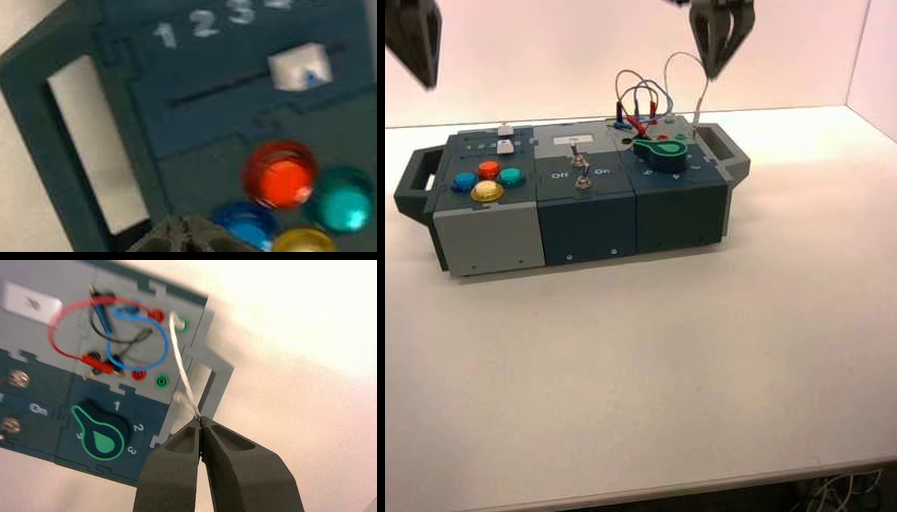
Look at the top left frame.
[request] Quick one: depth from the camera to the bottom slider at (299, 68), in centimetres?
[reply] 22.7 cm.
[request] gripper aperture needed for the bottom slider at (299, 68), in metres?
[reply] 0.025 m.
